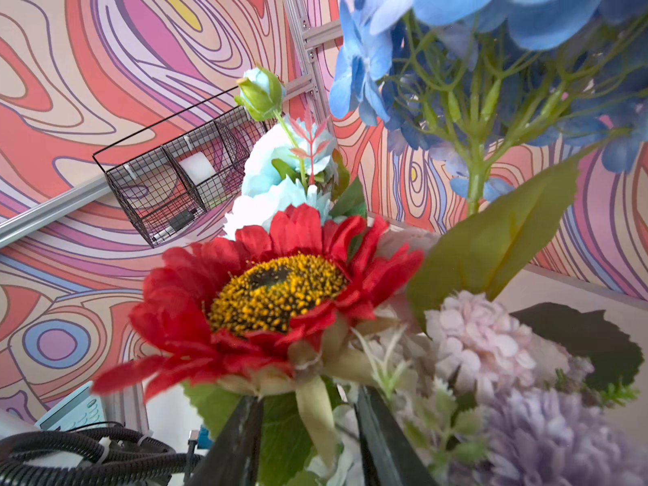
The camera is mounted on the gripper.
From the wrist camera, does the red flower show up left or right of the gripper?
=> left
Suppose you drive the end effector forward by 0.64in. Would you still come up short of the red flower? (Y/N)
=> Y
in gripper-cam coordinates, is the red flower an up move or a down move?
=> up
